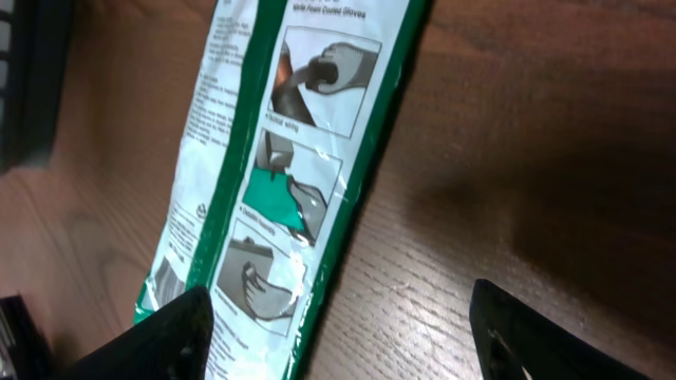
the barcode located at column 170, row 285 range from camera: 208 mm
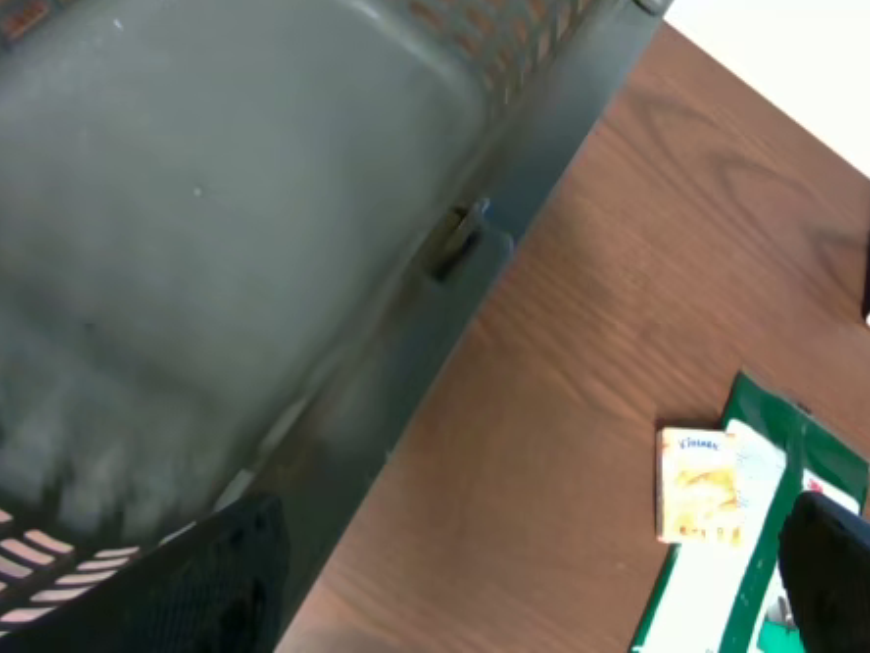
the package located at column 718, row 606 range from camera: 424 mm
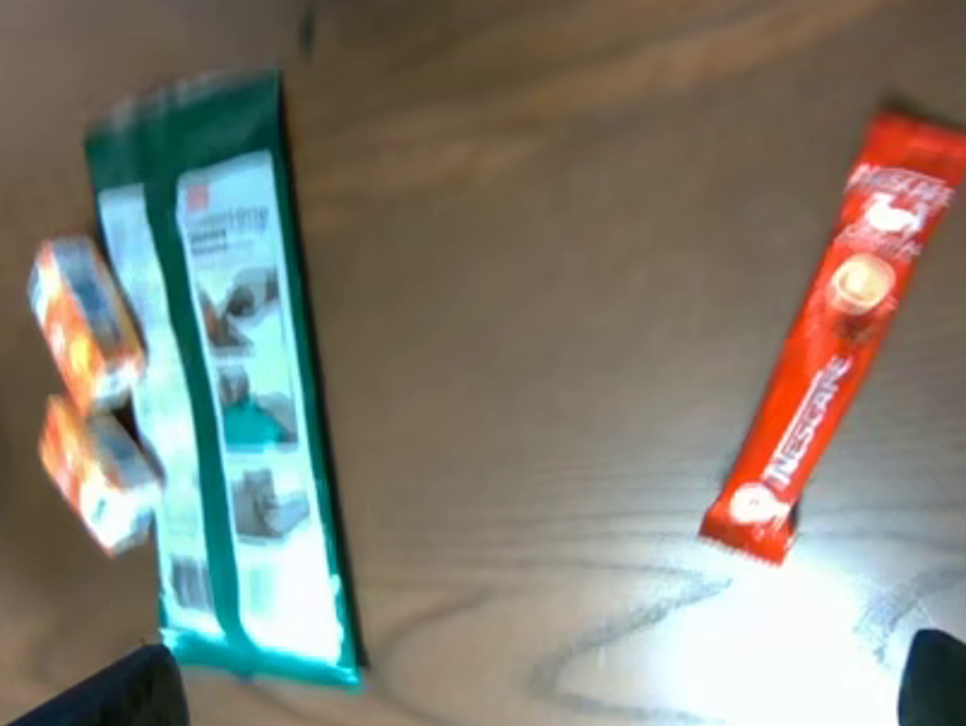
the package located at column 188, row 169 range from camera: 375 mm
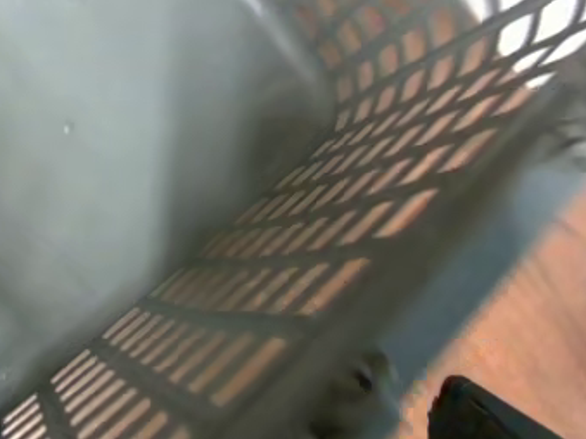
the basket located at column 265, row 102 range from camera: 414 mm
